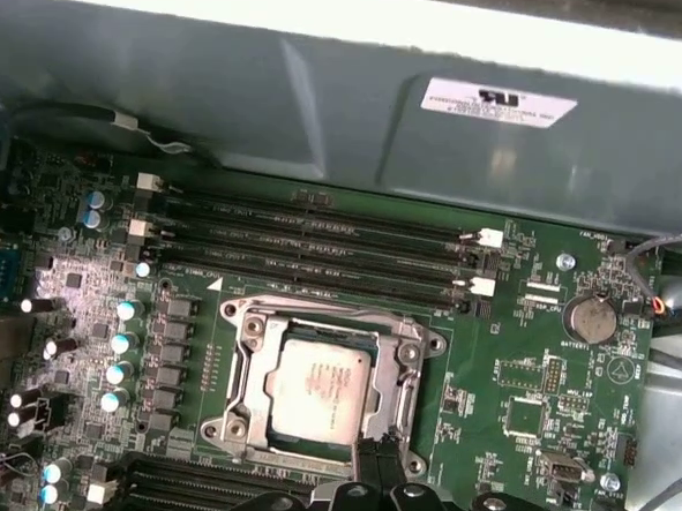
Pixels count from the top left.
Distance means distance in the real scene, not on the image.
As the crow flies, the spot at pixel x=617, y=265 to the spot at pixel x=83, y=20 is 218 millimetres.
From the look of it, the spot at pixel x=83, y=20 is 100 millimetres from the camera.
Relative to the camera, the spot at pixel x=590, y=313 sits at a depth of 200 millimetres.
From the viewpoint of this photo, the spot at pixel x=234, y=50 is 102 millimetres away.
From the lens, the spot at pixel x=120, y=188 is about 212 millimetres away.
Along the camera's viewing axis, the spot at pixel x=617, y=265 is 206 millimetres out.
